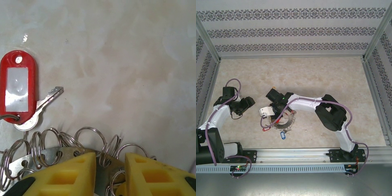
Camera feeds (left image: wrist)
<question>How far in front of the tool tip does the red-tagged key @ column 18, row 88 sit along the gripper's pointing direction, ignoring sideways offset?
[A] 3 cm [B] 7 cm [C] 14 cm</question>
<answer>[A]</answer>
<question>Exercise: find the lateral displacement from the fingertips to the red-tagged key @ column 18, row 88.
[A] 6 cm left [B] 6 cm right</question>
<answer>[A]</answer>
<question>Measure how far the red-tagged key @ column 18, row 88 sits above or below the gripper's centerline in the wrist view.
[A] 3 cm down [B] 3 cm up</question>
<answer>[B]</answer>
